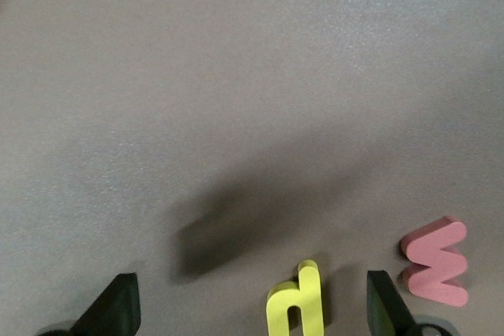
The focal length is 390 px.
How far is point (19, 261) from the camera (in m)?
0.167
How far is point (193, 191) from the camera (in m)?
0.161
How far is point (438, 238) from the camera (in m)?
0.153
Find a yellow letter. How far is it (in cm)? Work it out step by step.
Location: (304, 295)
Edges: (266, 304), (321, 301)
Apparent size = sqrt((321 - 266)**2 + (304 - 301)**2) = 55 px
True size ~ 2.3 cm
Distance from the camera = focal length * true size / apparent size = 390 * 2.3 / 55 = 16.3 cm
